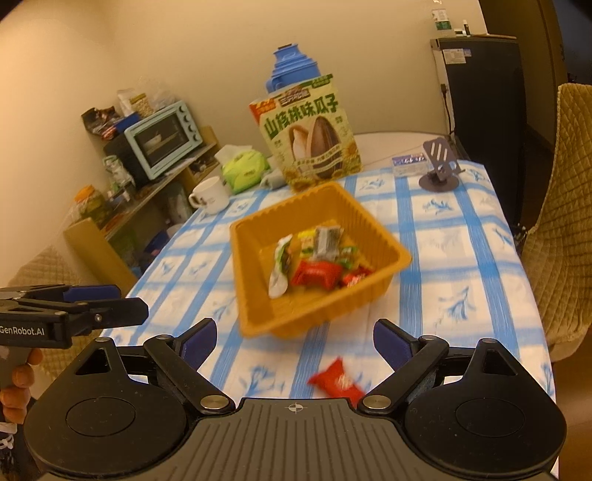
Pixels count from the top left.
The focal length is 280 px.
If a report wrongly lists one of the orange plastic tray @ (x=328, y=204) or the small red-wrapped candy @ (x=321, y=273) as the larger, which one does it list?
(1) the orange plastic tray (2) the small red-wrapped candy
(2) the small red-wrapped candy
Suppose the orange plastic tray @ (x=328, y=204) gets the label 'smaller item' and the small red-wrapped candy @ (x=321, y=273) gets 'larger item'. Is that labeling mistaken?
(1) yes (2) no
(1) yes
